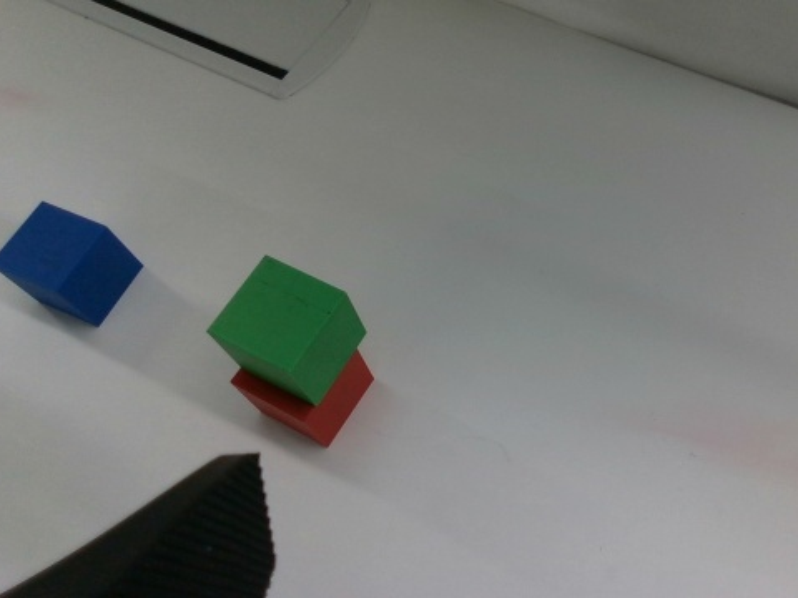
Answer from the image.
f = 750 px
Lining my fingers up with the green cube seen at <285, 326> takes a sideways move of 12 cm left.
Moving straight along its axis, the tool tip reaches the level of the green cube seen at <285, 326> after 25 cm.
